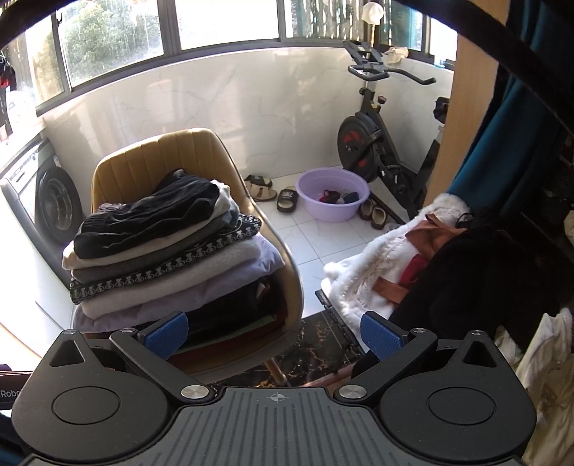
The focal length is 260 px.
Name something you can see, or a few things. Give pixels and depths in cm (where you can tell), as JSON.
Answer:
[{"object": "white fleece jacket", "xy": [376, 265], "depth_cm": 61.0}, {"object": "purple basin", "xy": [330, 194], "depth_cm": 177.2}, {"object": "black garment", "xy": [484, 287]}, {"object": "washing machine", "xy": [47, 201]}]

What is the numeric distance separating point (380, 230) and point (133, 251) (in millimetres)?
1413

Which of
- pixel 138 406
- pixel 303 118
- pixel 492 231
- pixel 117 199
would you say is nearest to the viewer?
pixel 138 406

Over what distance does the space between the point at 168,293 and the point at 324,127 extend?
70.73 inches

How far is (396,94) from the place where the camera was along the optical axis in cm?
150.6

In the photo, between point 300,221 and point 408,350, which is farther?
point 300,221

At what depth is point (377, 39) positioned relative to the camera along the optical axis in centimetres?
149.2

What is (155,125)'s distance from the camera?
143.6 centimetres

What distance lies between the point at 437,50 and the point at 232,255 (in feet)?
6.054

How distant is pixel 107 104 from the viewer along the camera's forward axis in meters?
1.215

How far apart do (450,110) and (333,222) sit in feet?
3.389

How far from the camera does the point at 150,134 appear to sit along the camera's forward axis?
4.781ft

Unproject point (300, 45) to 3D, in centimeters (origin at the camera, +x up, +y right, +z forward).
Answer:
(136.1, 16.3, 144.1)

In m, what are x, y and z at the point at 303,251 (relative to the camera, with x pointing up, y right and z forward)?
(-0.034, 0.147, 1.464)

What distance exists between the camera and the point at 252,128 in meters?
1.692

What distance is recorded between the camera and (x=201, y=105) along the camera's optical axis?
4.806 ft

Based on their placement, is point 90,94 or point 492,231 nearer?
point 492,231

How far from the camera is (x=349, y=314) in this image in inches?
22.40
